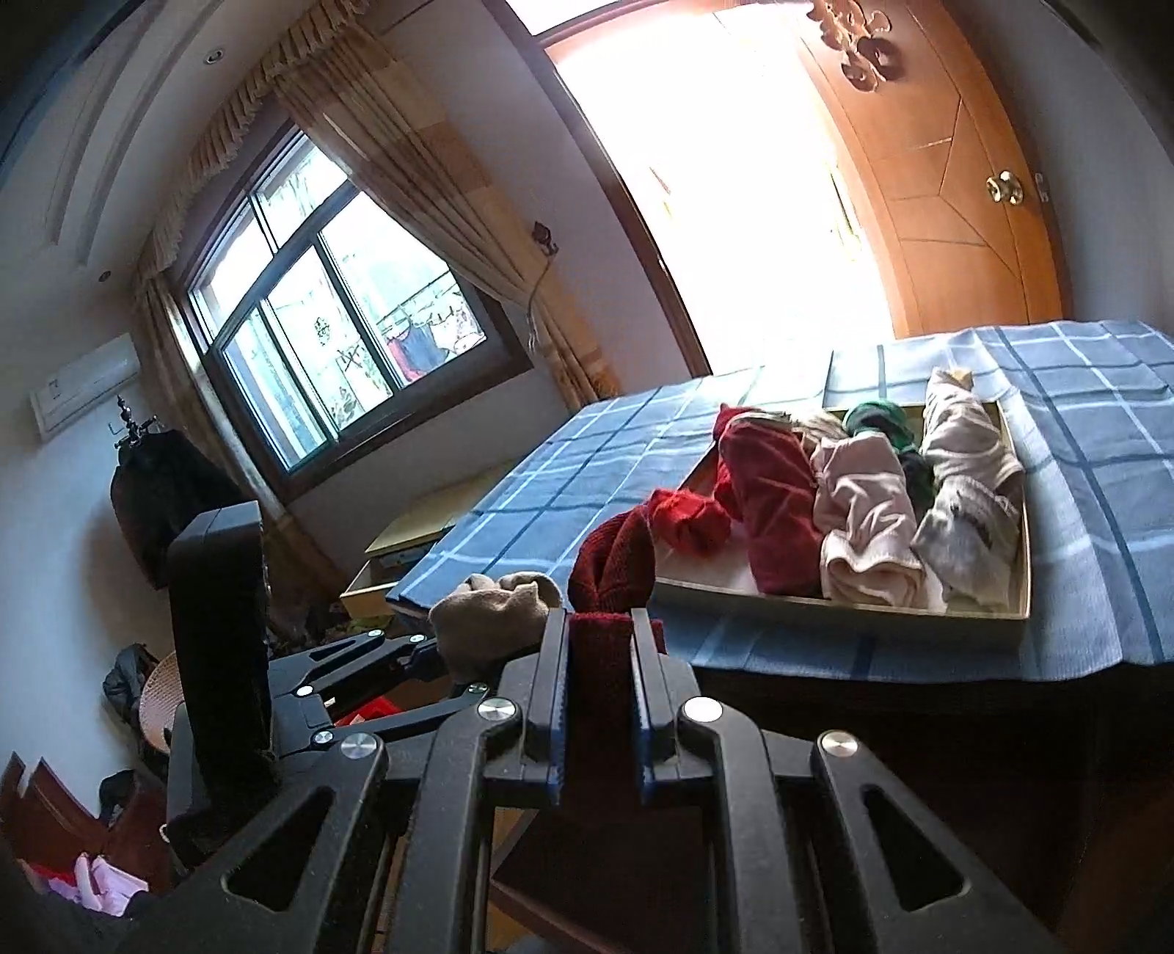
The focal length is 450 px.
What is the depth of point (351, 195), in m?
1.330
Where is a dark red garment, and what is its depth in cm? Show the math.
Pixel: (690, 521)
Edge pixels: (648, 508), (728, 535)
Apparent span = √((728 − 648)² + (535 − 508)²) = 84 px
Actual span ≈ 7.1 cm
Depth = focal length × actual span / apparent span = 450 × 7.1 / 84 = 38.0 cm
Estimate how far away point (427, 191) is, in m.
1.124
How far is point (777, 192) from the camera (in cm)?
204.8
